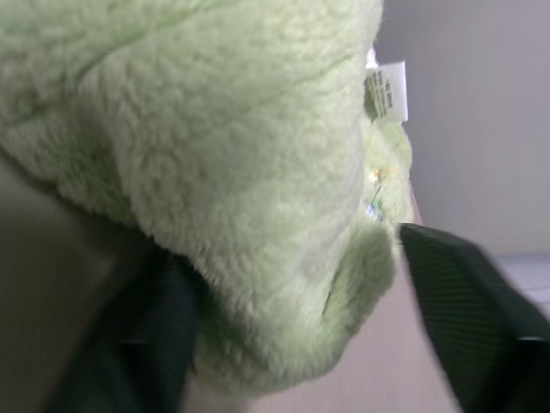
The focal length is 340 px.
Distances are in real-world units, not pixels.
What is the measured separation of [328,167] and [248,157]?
18mm

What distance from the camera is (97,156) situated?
6.9 centimetres

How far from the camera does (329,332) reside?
91 mm

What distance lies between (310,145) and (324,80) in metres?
0.01

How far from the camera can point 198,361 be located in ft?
0.28

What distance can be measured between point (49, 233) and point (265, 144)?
2.07 inches

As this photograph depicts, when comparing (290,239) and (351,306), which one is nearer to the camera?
(290,239)

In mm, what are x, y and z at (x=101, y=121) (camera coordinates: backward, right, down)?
(-62, -32, -16)

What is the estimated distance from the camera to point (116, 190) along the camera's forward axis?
7.2 centimetres

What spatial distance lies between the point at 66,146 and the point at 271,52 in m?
0.04

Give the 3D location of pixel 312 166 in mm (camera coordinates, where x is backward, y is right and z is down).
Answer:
(-67, 7, -8)

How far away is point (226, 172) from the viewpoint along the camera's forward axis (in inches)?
2.36

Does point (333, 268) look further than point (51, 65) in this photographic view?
Yes

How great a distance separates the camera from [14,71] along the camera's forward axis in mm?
61

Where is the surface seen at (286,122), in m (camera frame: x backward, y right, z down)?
(-0.062, 0.002, -0.016)

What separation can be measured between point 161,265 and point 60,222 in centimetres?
2.6

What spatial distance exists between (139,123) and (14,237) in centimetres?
3.9

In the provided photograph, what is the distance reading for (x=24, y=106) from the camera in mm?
64

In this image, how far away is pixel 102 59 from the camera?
0.06 m

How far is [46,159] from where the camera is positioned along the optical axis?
0.07 metres
